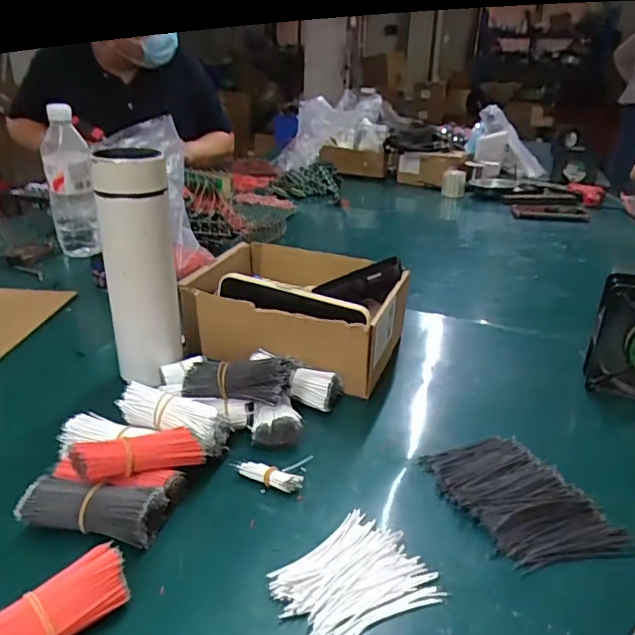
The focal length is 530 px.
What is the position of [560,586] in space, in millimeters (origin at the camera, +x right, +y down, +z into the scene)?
(157, 174, 344)

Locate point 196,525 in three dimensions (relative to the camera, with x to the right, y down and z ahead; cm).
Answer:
(-8.6, 14.9, 38.0)

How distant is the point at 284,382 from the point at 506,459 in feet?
0.644

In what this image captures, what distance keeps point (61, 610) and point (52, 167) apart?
640mm

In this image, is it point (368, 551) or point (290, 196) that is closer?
point (368, 551)

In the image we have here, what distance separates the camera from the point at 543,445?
20.71 inches

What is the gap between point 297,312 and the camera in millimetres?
503

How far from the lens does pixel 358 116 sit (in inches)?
67.40

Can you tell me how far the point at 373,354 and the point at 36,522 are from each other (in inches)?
12.05

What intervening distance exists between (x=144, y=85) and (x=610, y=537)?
1199 mm

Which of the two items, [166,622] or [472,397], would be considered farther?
[472,397]

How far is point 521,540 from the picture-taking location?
1.226ft

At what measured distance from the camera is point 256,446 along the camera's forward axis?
1.495 ft

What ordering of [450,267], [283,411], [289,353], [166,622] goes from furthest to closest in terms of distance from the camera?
[450,267], [289,353], [283,411], [166,622]

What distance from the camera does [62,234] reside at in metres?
0.807

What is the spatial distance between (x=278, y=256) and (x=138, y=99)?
80.9 centimetres

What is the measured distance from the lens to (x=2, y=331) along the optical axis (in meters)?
0.597

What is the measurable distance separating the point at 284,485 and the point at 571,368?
0.370 meters

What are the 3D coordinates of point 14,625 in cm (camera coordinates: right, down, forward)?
(-15.9, 16.2, 28.0)

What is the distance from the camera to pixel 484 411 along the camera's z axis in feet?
1.761

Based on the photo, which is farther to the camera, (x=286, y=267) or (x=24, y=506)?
(x=286, y=267)

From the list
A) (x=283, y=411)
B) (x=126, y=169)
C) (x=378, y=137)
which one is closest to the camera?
(x=126, y=169)

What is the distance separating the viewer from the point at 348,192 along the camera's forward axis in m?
1.371
